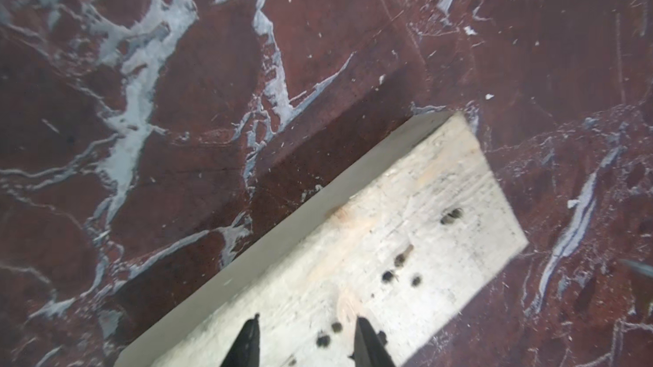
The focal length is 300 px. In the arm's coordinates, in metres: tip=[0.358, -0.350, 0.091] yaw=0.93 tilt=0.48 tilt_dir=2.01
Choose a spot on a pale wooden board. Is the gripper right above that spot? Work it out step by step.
Pale wooden board: pixel (322, 286)
Where the gripper would land: (286, 282)
Gap right in the picture ≈ 0.016 m
Gap up in the picture ≈ -0.003 m
Picture right, in the arm's axes = (cos(yaw), sin(yaw)) = (cos(0.93), sin(0.93)) = (0.598, 0.802)
Picture up, in the arm's axes = (-sin(yaw), cos(yaw)) = (-0.802, 0.598)
Move = gap right · picture right + gap up · picture up = 0.016 · (0.598, 0.802) + (-0.003) · (-0.802, 0.598) = (0.012, 0.011) m
Target = tip + move = (0.358, -0.350) + (0.012, 0.011) = (0.370, -0.339) m
Distance to move = √(0.012² + 0.011²) = 0.016 m
Lined up (within 0.02 m)? 0.016 < 0.02, so yes
